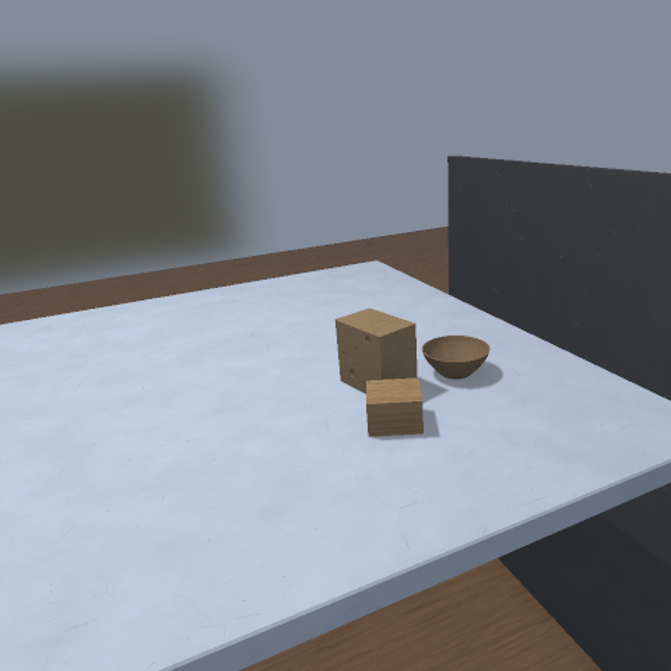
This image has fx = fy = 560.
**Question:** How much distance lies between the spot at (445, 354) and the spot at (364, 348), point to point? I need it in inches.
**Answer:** 6 inches.

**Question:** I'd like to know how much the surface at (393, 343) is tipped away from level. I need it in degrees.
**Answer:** 90°.

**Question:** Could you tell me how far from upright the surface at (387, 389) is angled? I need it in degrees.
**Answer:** 90°.

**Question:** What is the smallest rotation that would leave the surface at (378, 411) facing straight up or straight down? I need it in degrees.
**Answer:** 89°.

